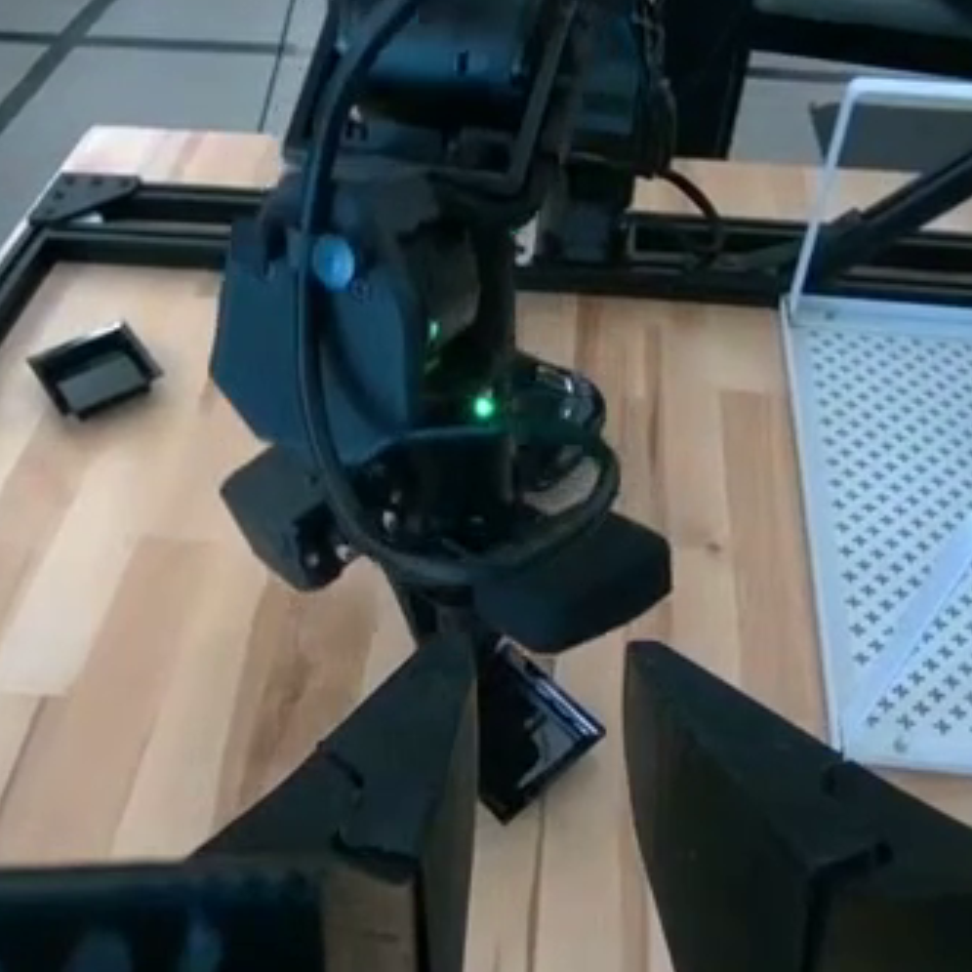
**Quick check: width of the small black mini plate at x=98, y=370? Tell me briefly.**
To grasp the small black mini plate at x=98, y=370, the gripper must open about 6.0 centimetres.

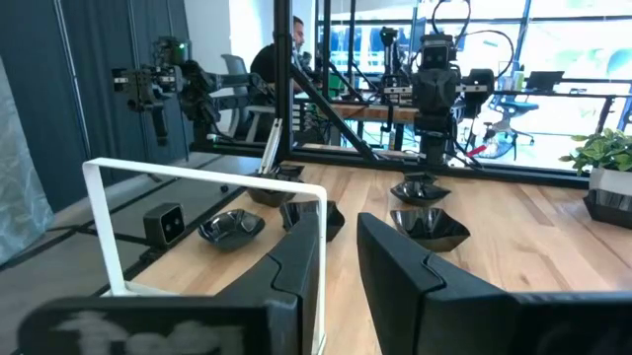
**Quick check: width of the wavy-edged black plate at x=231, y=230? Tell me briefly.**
To grasp the wavy-edged black plate at x=231, y=230, the gripper must open about 8.0 centimetres.

